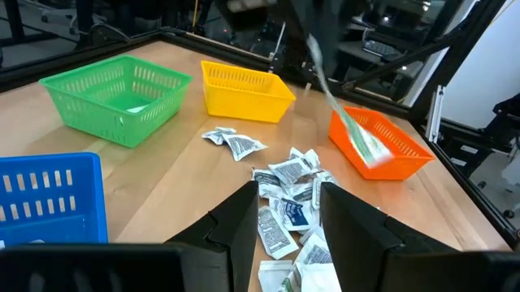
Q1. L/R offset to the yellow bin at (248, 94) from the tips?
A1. Approximately 3cm left.

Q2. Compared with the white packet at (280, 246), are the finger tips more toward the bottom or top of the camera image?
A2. The finger tips are nearer the top of the camera image than the white packet at (280, 246).

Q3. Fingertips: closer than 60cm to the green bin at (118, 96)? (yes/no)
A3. yes

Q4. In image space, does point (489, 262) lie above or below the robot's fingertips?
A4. Point (489, 262) appears below the robot's fingertips in the 2D image.

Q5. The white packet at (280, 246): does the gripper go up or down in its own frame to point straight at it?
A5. Shift down.

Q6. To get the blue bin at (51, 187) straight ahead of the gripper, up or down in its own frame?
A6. You'd move down.

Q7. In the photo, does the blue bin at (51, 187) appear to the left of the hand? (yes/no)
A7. yes

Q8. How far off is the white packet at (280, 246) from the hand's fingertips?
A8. About 15cm straight-line.

